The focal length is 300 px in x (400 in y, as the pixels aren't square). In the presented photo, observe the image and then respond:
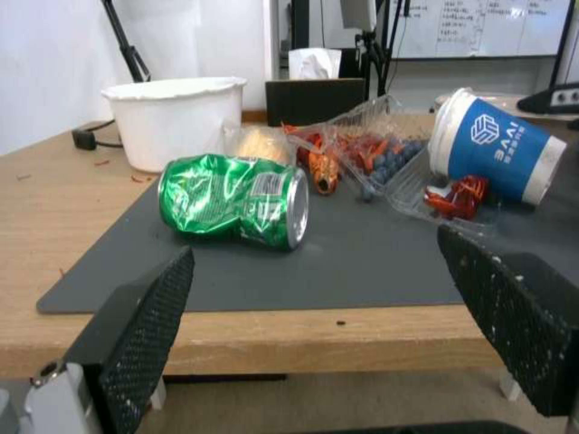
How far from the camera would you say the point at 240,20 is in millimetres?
690

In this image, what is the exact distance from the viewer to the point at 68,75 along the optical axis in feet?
2.488

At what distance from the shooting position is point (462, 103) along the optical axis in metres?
0.346

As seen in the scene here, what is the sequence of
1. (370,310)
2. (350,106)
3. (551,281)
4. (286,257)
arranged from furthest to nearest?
(350,106) > (286,257) > (370,310) > (551,281)

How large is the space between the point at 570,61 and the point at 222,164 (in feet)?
11.039

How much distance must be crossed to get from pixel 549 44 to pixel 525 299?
3.300 metres

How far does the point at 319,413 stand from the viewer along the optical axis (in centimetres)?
100.8

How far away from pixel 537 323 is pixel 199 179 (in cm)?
26.4

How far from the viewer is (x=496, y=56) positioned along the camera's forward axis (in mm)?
2378

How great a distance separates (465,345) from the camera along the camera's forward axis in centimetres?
18.9

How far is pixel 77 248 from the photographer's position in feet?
0.966

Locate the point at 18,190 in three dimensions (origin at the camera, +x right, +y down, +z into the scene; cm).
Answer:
(-38.5, -3.2, 41.8)

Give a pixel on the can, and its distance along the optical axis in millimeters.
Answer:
(235, 199), 276 millimeters

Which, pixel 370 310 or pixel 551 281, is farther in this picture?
pixel 370 310

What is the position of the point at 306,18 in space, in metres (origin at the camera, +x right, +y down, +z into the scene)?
(0.055, -0.442, 0.852)

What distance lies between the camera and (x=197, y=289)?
0.234 metres

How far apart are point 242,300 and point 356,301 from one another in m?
0.085

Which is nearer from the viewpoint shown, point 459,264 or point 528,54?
point 459,264
